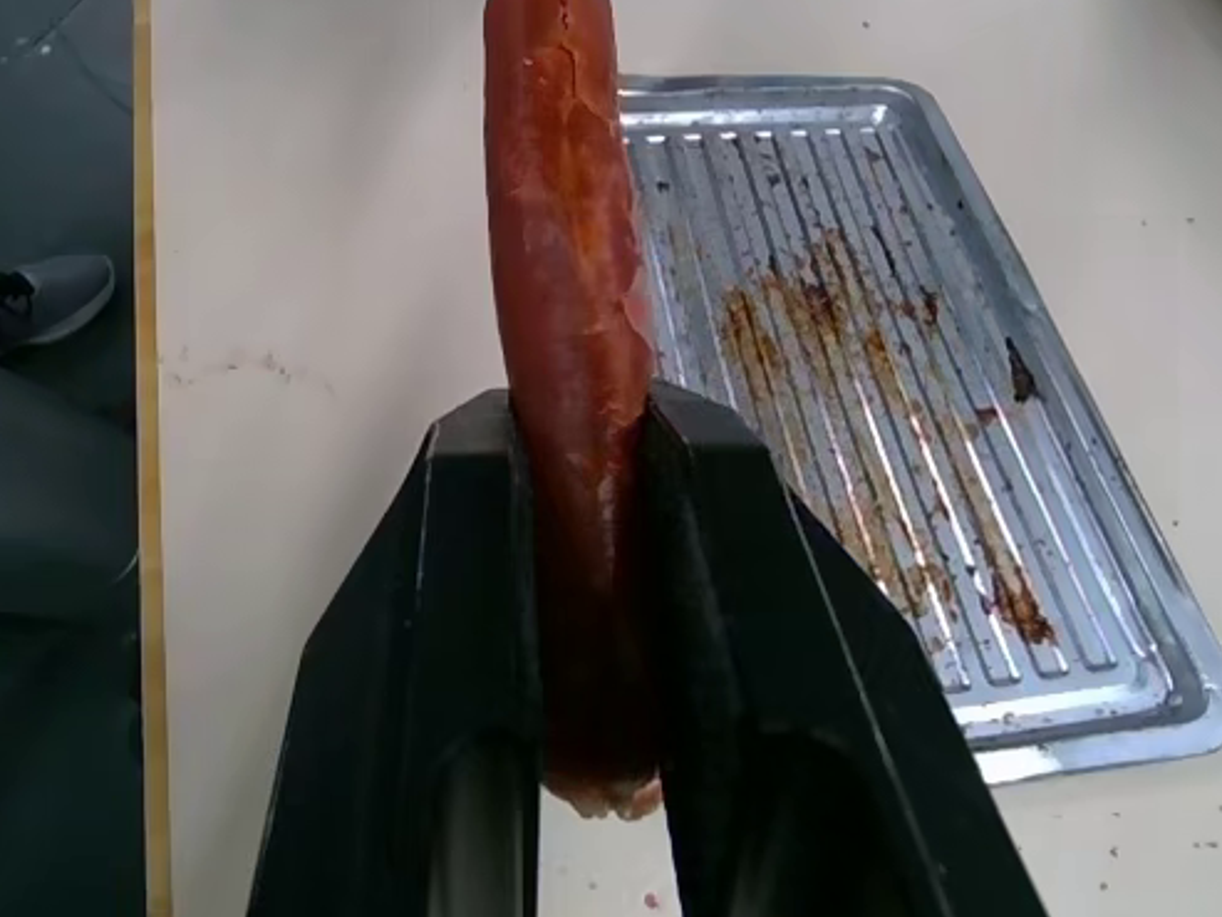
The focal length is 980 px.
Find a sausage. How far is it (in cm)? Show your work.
Pixel: (568, 360)
Edge pixels: (511, 389), (649, 375)
Size in pixels = √((649 − 511)² + (389 − 375)²) = 139 px
Actual size ≈ 1.2 cm
Distance = focal length × actual size ÷ size in pixels = 980 × 1.2 ÷ 139 = 8.5 cm
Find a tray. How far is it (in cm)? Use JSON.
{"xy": [918, 410], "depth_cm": 26.5}
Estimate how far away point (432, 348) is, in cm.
27.3
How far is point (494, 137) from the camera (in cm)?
10.0
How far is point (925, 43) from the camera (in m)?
0.34
